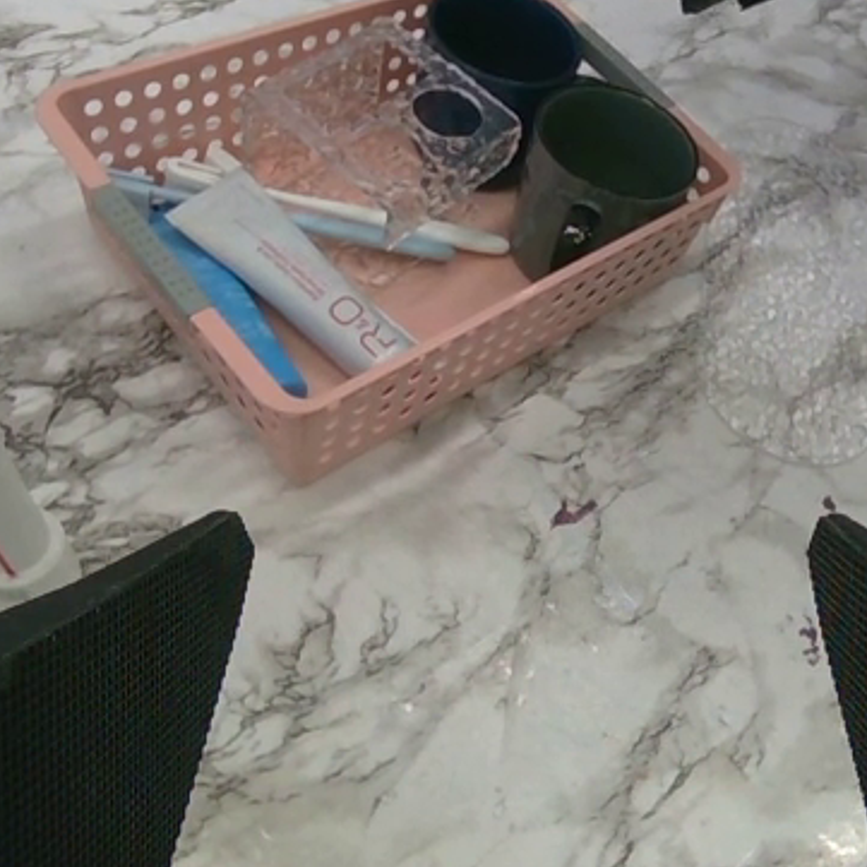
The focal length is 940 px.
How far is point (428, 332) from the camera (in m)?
0.50
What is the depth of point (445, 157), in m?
0.51
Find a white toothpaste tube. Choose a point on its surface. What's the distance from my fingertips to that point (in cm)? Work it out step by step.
Where the fingertips would meet: pixel (527, 537), depth ≈ 14.9 cm
White toothpaste tube: pixel (286, 270), depth ≈ 46.3 cm
Ahead = object depth - fingertip depth = 46.3 - 14.9 = 31.4 cm
Right of the fingertips ≈ -13.3 cm
Down from the fingertips ≈ -9.2 cm
Distance = √(ahead² + right² + down²) = √(31.4² + (-13.3)² + (-9.2)²) = 35.3 cm
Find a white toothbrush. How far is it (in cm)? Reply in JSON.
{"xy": [311, 214], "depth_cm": 50.0}
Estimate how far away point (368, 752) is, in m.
0.39
